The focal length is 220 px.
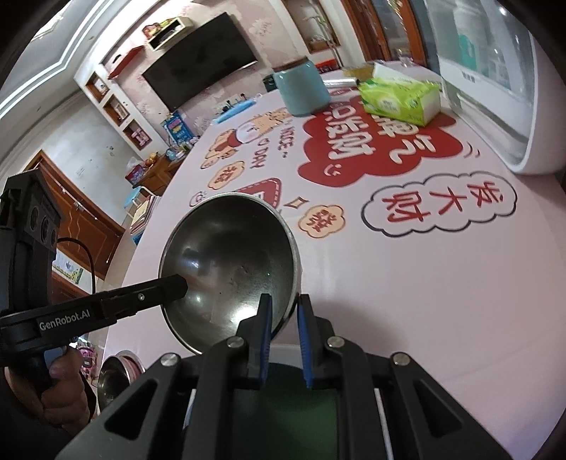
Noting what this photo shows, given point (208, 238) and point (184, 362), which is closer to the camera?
point (184, 362)

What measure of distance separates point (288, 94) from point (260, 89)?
1740 millimetres

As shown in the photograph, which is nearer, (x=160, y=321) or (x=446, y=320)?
(x=446, y=320)

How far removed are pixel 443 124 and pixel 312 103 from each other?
28.9 centimetres

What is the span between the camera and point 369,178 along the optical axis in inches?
10.23

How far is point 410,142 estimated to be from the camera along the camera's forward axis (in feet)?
0.871

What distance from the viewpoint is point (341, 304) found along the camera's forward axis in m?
0.191

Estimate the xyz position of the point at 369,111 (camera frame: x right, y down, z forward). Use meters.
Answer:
(0.168, -0.260, 0.346)

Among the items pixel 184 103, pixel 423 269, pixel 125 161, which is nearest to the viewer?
pixel 423 269

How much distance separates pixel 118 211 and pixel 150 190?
1.335 m

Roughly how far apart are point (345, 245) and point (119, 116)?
2995 millimetres

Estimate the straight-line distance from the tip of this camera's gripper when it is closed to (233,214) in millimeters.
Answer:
75

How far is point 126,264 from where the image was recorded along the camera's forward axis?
85.23 inches

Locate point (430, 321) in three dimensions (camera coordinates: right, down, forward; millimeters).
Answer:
(125, 66, 145)

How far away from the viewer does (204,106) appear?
72.59 inches

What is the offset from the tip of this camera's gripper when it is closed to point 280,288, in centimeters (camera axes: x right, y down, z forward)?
(-0.4, -0.7, 1.0)

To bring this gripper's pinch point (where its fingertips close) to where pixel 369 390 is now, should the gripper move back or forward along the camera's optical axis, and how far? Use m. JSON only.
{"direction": "back", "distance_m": 0.078}

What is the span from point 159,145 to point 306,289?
2.720m

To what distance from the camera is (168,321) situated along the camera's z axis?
0.134 metres

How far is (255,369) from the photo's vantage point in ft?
0.222

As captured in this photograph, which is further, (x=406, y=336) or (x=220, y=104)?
(x=220, y=104)

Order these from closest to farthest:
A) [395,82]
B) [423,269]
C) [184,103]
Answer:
[423,269] < [395,82] < [184,103]

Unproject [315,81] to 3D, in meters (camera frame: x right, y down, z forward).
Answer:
(0.071, -0.363, 0.381)

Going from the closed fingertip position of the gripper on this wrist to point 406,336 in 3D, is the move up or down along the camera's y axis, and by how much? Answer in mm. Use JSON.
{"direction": "down", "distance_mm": 41}

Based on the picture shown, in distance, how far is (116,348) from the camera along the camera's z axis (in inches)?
11.61

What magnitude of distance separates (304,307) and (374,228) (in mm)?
150

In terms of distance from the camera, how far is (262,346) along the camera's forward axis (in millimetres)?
78
